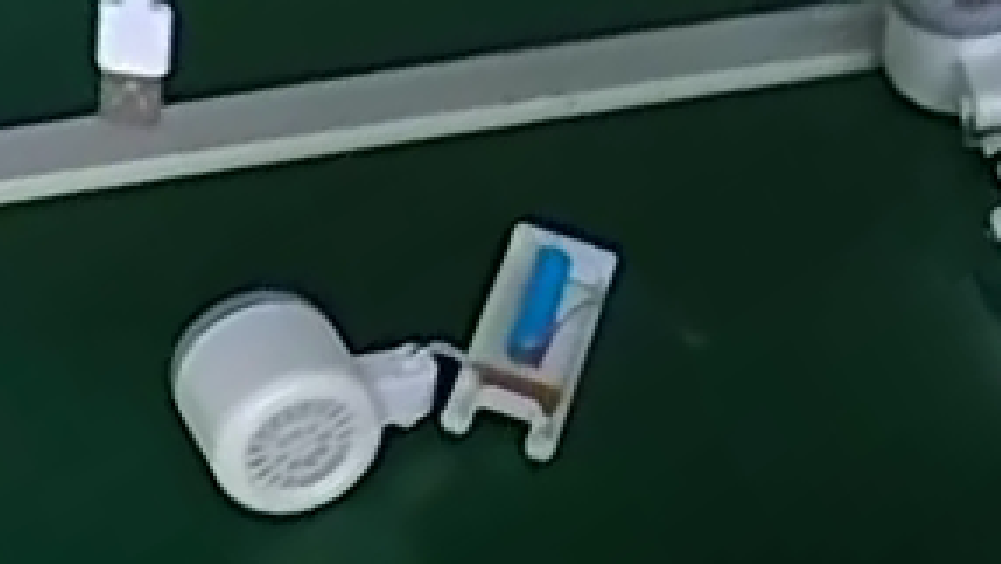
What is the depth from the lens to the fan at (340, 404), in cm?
67.4
